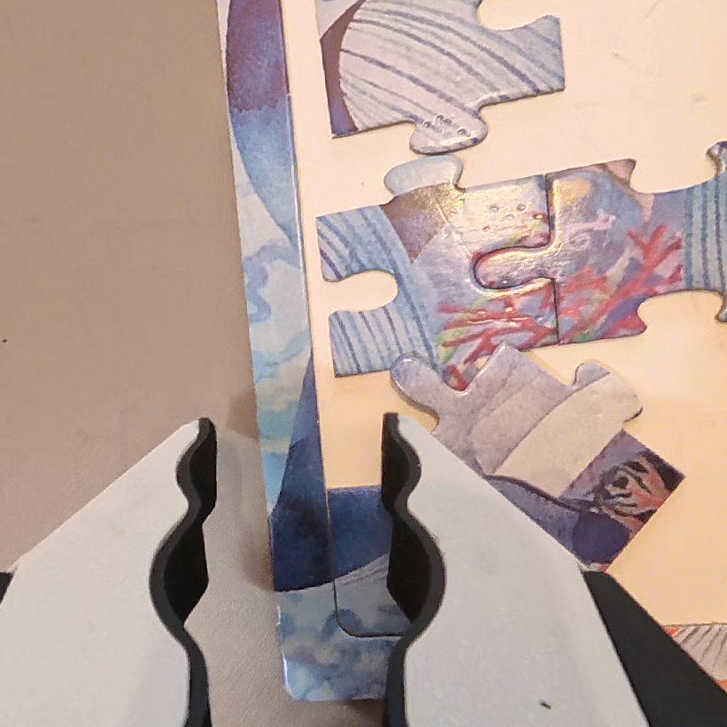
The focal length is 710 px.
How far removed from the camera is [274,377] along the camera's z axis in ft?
0.524

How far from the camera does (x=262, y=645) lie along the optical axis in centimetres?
15.6

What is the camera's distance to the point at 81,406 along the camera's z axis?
6.40 inches

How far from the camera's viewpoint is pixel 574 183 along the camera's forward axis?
0.157 metres

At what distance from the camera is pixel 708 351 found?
15.4cm

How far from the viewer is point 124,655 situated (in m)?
0.073

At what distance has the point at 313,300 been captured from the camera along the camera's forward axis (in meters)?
0.161
